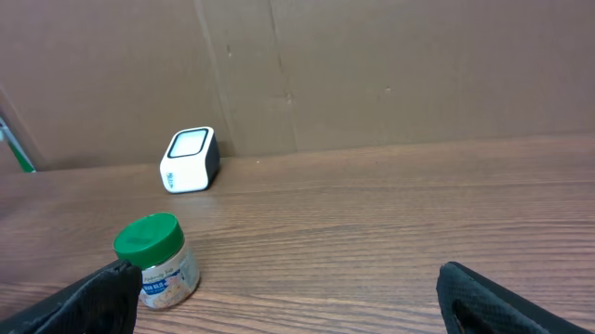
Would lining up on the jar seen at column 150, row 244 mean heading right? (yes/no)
no
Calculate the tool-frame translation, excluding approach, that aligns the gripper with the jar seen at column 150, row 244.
14.4 cm left and 12.2 cm down
